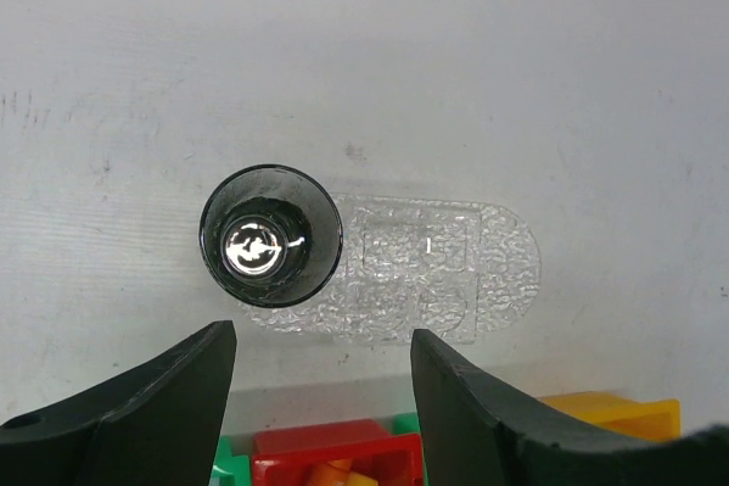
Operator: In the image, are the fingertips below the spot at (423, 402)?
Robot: no
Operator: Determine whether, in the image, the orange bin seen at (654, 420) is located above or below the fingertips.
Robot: below
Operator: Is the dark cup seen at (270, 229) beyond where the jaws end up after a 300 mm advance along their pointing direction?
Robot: no
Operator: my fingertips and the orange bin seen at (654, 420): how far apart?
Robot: 15.8 in
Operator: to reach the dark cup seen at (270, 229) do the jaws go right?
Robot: no
